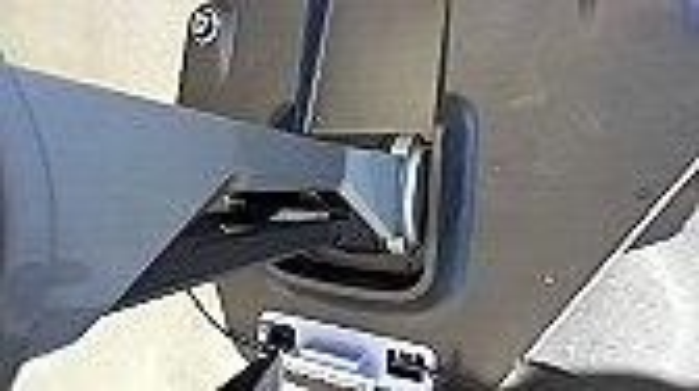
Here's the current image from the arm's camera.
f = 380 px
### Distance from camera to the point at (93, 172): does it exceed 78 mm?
Yes

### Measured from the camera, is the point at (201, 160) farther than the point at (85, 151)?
Yes

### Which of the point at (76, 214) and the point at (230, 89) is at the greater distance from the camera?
The point at (230, 89)

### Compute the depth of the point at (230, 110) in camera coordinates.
~534 mm

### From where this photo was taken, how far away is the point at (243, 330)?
~503 mm

